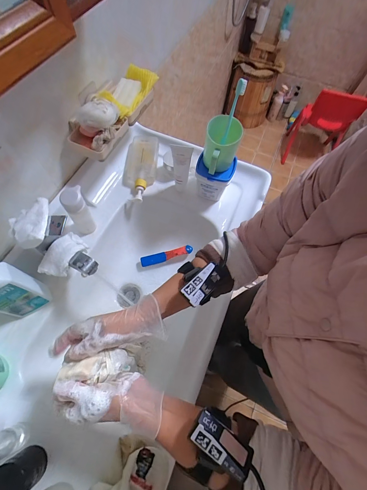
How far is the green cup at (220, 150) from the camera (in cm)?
54.0
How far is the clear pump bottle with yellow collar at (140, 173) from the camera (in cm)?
67.0
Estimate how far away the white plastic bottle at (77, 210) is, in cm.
54.8
